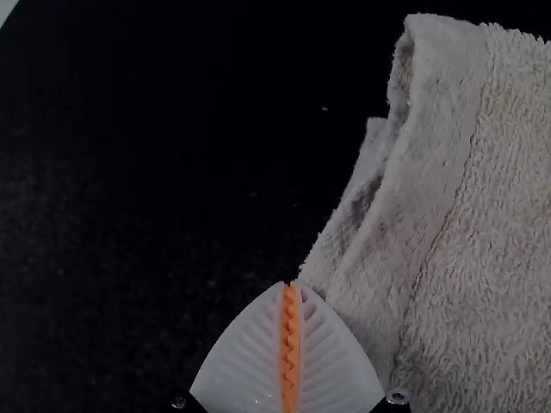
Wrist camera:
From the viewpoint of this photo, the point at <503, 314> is 5.0 in away.
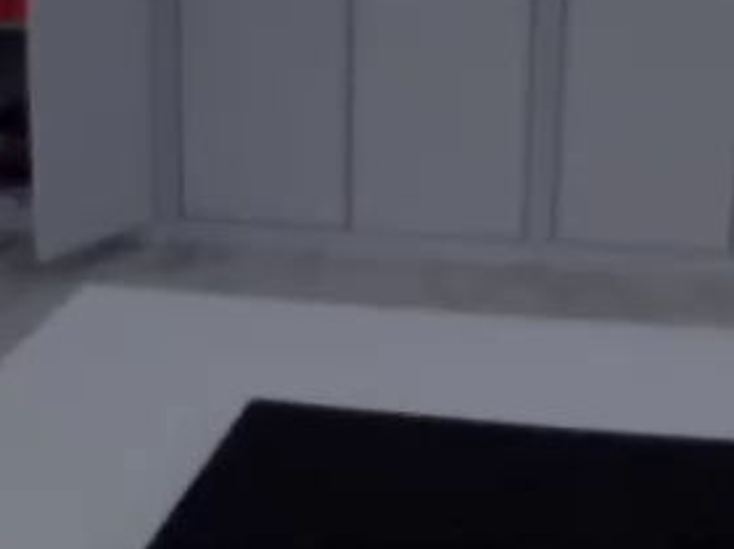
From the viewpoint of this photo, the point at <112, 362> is 43.1 in away.
